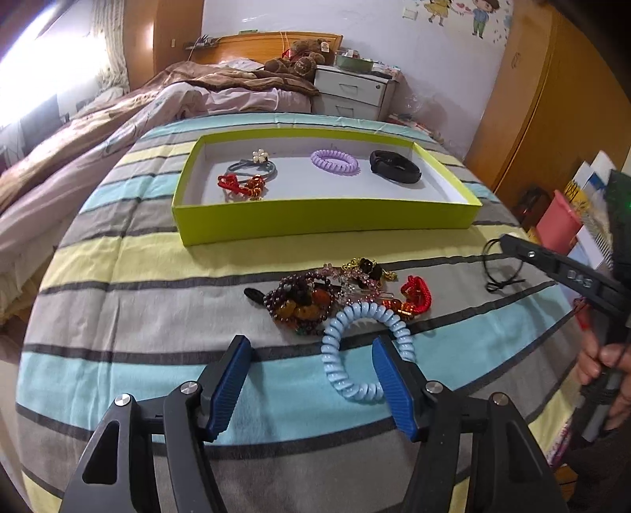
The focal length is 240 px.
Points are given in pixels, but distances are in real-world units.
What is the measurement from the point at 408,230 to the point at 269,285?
13.3cm

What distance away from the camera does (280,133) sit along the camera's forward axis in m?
0.24

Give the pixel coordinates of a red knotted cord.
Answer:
(416, 292)

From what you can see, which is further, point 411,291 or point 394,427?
point 411,291

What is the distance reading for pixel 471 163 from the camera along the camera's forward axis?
44.88 inches

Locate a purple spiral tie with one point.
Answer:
(335, 161)

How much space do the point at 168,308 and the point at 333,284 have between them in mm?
103

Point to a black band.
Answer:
(394, 168)

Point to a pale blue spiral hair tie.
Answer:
(331, 355)

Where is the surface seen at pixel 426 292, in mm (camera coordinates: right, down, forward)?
(67, 10, 133)

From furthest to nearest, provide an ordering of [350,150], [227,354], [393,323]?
[350,150] > [393,323] > [227,354]

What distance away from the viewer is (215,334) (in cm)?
12.4

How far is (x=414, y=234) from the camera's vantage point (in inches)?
7.87

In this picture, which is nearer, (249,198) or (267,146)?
(249,198)

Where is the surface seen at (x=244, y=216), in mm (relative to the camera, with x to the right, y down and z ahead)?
(-45, -39, 151)

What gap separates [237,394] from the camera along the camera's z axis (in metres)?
0.09

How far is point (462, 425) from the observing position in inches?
2.33

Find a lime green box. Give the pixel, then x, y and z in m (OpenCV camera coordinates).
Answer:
(323,229), at (0.008, -0.035, 0.179)

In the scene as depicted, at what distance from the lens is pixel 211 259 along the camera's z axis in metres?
0.15

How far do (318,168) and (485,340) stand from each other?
0.744 ft

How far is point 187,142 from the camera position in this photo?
275 mm

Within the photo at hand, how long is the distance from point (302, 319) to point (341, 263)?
0.190 feet
